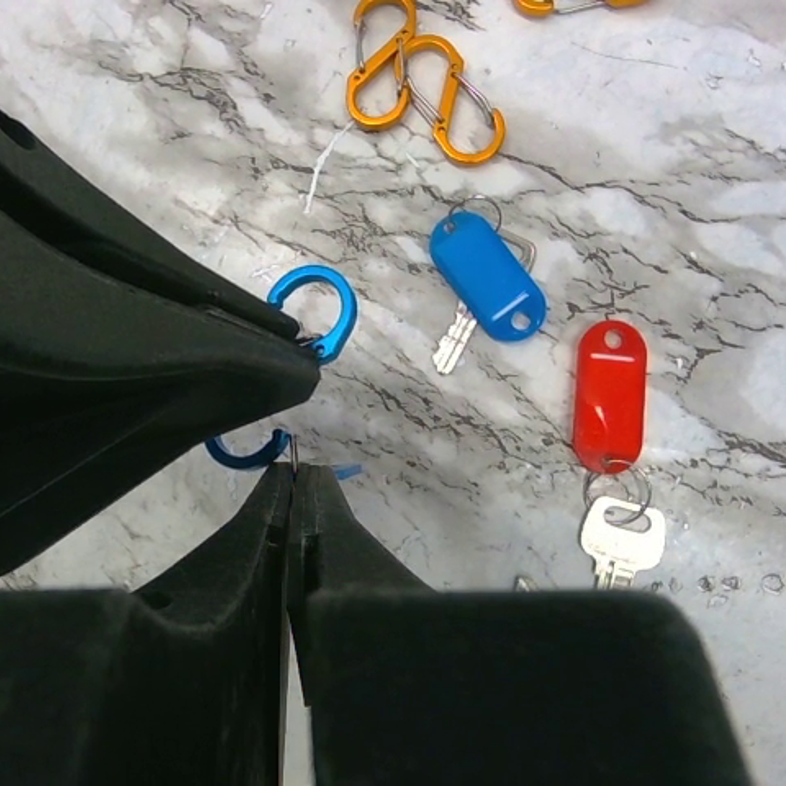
**Looking at the red-tagged key near (613, 352), how wide is it?**
About 0.8 inches

**How much jaw opening does the glossy blue-tagged key near (475, 261) require?**
About 0.8 inches

**So how long's the red-tagged key near (613, 352)?**
About 1.9 inches

**depth of the red-tagged key near (613, 352)**
About 8.0 inches

**What's the distance from my viewpoint to the glossy blue-tagged key near (475, 261)?**
About 8.4 inches

**I'm curious how long the glossy blue-tagged key near (475, 261) is.**
About 1.9 inches

